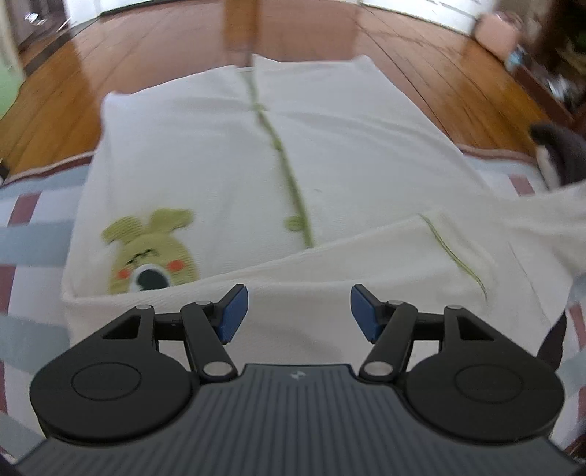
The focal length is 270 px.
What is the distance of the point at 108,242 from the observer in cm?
24.0

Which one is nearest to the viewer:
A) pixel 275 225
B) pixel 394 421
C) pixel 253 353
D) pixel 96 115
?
pixel 394 421

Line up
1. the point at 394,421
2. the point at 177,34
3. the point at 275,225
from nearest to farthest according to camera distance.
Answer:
the point at 394,421, the point at 275,225, the point at 177,34

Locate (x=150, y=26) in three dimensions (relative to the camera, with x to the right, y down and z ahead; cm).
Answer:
(-51.3, -74.1, 62.2)

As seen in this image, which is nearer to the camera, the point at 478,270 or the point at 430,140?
the point at 478,270

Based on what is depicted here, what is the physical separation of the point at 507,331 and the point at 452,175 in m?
0.22

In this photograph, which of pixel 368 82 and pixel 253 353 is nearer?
pixel 253 353

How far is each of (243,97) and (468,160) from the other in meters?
0.38

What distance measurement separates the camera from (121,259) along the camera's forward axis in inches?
9.13

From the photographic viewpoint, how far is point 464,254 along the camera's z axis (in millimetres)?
271

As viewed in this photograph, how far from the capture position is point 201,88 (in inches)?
15.18

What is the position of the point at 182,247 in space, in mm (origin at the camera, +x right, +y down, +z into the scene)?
(-111, 8, 246)

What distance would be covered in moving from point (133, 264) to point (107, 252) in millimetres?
40

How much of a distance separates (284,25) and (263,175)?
2.074 feet

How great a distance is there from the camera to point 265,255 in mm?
251

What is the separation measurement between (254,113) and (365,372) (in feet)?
1.22

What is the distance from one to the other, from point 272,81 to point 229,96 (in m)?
0.08

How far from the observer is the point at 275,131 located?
331 millimetres

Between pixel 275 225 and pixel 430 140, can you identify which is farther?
pixel 430 140

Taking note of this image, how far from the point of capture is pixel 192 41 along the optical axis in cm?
51.5

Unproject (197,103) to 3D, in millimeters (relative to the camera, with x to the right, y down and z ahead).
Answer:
(-153, -208, 361)

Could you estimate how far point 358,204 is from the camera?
289mm

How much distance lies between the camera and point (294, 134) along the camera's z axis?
1.097 feet
